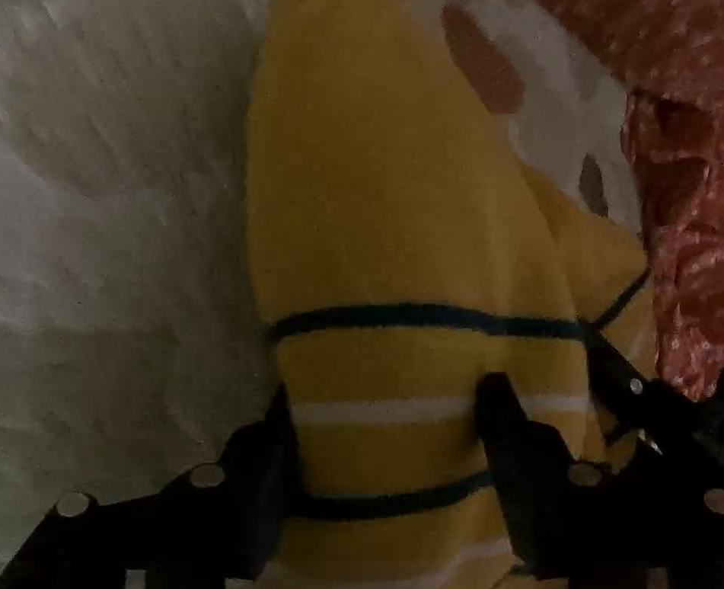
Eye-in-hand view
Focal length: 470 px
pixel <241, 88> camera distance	18 cm
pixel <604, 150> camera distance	40 cm
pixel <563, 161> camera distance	34 cm
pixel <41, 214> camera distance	13 cm
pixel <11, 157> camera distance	12 cm
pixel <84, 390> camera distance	13 cm
